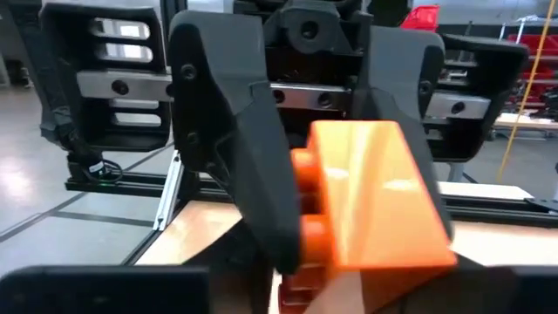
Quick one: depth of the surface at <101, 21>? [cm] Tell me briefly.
Measured from the camera, the surface at <101, 21> is 10.7 cm away.
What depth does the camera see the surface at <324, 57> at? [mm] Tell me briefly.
The surface at <324, 57> appears at a camera distance of 117 mm.
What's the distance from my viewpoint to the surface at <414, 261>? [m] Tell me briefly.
The surface at <414, 261> has a depth from the camera of 0.047 m.
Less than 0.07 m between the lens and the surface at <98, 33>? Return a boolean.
false
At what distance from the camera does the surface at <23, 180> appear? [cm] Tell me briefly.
The z-distance from the camera to the surface at <23, 180> is 254.0 cm.
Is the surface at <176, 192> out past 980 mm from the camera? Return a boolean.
false
